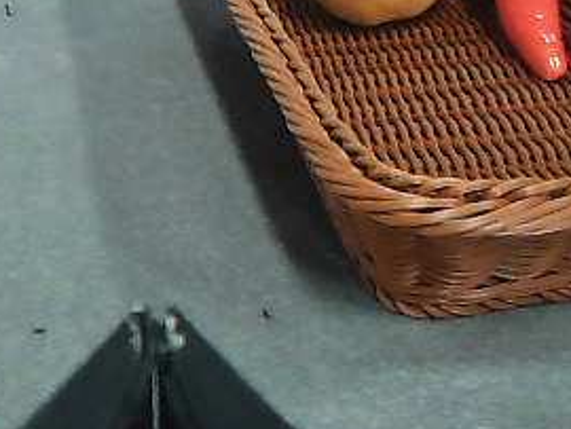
(1) What depth would a depth sensor at the camera report for the spot at (428, 265), in centimeters? Number only.
Solution: 28.8
(2) Work out how far the spot at (550, 144) is from the spot at (428, 265). In centimeters, please. Number only.
Solution: 12.4
(3) What's the camera's distance to the spot at (208, 15), in centimeters? Number only.
Solution: 48.4
(4) Tell me which of the spot at (358, 328) and the spot at (328, 5) is more distant from the lens.
Solution: spot at (328, 5)
